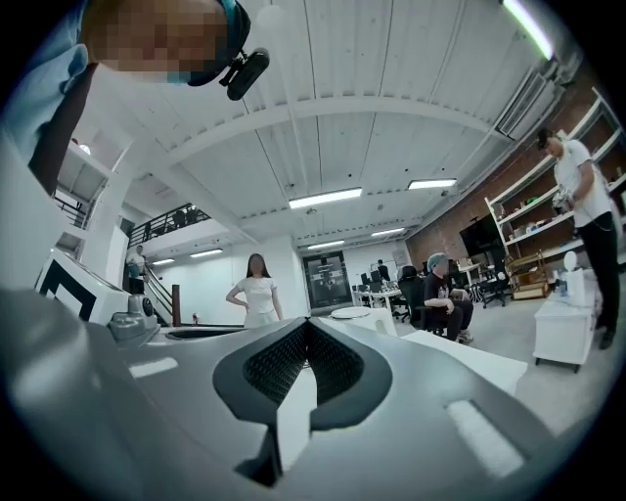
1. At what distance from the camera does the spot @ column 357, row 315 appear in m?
0.40 m
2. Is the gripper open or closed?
Mostly closed, tips together
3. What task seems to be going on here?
No clear task; people standing around a workshop
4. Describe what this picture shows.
A wide, round view past a grey gripper shows a bright room with a white ceiling, desks, shelves and several people, one of them leaning in close at the top left.
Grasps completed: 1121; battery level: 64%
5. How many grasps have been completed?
1121 grasps have been completed.
